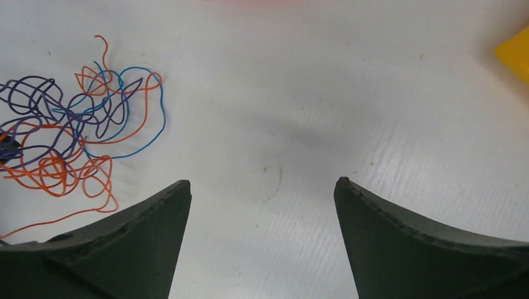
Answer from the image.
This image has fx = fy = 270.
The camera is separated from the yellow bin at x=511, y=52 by 185 millimeters.
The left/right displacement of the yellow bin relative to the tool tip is 176 millimeters right.
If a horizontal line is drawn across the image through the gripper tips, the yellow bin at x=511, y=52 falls above it.
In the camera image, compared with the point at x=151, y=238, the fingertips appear higher.
